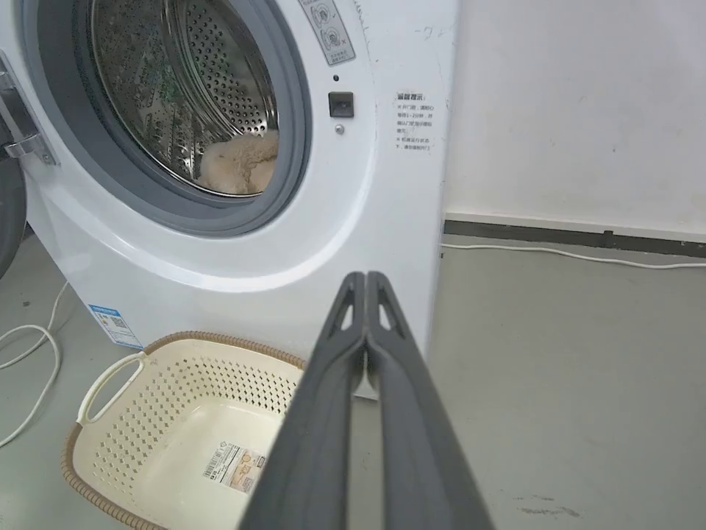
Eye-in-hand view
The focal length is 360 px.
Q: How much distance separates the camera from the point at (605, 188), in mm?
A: 793 mm.
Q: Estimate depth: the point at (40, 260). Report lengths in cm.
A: 102.9 cm.
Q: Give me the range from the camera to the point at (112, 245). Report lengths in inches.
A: 20.5 in.
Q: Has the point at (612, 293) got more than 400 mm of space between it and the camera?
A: Yes.
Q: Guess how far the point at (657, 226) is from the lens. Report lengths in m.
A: 0.813 m.
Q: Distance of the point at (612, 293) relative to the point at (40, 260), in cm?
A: 150.1 cm.
